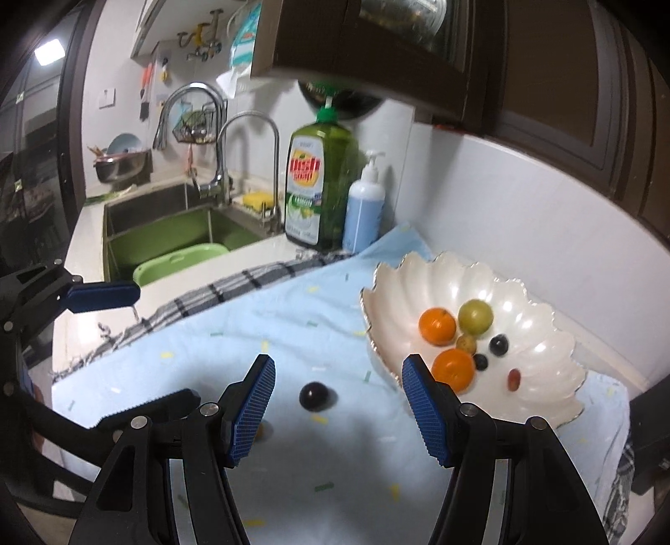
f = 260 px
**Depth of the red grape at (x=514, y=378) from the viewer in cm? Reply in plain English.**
That's 23.4 cm.

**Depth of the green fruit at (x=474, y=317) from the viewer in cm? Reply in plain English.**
That's 28.3 cm.

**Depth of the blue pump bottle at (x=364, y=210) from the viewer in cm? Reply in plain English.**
That's 39.2 cm.

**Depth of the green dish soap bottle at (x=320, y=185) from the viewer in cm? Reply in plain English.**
That's 37.9 cm.

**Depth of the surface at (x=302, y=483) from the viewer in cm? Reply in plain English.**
That's 15.6 cm.

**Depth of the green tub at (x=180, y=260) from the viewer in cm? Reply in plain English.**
That's 63.1 cm.

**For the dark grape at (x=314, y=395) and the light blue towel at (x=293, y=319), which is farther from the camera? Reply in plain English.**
The light blue towel is the farther one.

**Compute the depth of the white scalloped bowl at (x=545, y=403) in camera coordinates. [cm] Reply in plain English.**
18.8 cm or so.

